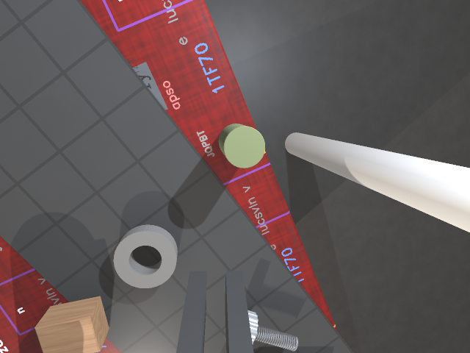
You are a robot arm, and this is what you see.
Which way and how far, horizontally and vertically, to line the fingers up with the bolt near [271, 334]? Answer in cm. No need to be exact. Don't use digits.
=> right six centimetres, then down sixteen centimetres
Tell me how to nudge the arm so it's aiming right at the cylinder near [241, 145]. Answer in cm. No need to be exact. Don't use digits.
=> right two centimetres, then up five centimetres
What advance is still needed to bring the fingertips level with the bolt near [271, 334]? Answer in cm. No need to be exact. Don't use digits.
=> sixteen centimetres
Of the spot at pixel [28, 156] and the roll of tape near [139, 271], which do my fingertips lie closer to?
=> the roll of tape near [139, 271]
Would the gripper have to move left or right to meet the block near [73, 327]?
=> left
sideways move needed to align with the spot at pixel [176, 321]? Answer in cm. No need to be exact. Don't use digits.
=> left five centimetres
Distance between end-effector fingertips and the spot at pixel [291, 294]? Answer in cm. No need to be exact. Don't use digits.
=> twenty-five centimetres
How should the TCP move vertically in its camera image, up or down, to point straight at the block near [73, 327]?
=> down
